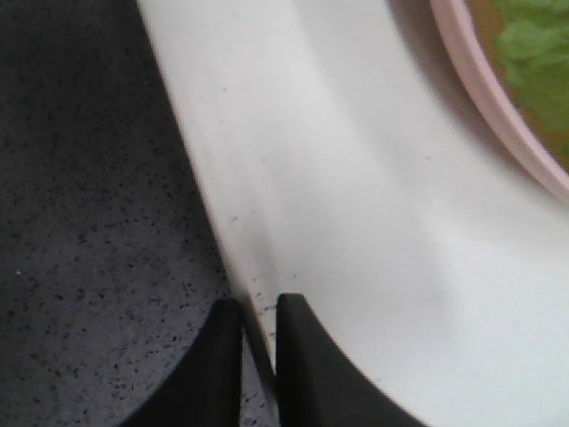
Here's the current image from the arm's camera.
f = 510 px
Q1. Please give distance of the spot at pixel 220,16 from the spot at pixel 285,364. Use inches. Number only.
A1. 3.8

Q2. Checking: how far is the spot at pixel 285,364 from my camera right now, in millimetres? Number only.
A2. 94

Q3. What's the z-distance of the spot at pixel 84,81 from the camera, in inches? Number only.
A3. 8.3

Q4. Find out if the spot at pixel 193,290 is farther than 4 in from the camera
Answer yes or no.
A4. yes

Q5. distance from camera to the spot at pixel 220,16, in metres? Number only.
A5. 0.139

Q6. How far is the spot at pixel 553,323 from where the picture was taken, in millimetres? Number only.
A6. 159

